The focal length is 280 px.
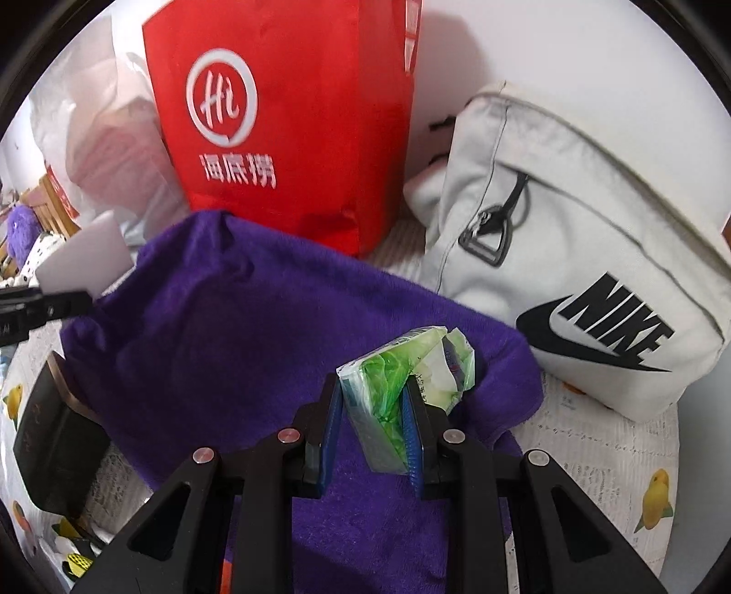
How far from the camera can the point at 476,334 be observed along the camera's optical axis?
179 mm

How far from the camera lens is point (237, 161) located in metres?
0.187

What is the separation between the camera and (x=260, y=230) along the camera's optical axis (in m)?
0.228

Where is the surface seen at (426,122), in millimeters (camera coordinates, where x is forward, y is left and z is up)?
(232, -56, 188)

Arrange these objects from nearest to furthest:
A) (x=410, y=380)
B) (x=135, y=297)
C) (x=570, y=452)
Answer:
(x=410, y=380), (x=570, y=452), (x=135, y=297)

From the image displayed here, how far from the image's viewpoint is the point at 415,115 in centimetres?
23.0

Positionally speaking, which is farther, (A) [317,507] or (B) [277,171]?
(B) [277,171]

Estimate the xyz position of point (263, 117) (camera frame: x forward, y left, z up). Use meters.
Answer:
(0.149, 0.074, 0.133)

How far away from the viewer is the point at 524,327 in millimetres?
171

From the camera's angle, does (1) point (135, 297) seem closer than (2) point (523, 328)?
No

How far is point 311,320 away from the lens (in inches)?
8.38

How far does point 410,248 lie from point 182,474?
0.263m

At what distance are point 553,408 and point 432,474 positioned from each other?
6.87 inches

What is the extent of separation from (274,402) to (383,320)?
98mm

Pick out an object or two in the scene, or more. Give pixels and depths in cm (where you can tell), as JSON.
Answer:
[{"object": "white block", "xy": [85, 261]}, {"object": "grey Nike bag", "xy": [585, 256], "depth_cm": 13.0}, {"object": "dark box", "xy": [50, 439]}, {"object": "green tissue pack", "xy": [381, 382], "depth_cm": 10.4}]

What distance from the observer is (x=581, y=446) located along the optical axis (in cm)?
15.6

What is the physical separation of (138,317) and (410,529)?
0.283 m

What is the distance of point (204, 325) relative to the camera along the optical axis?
20.4 cm
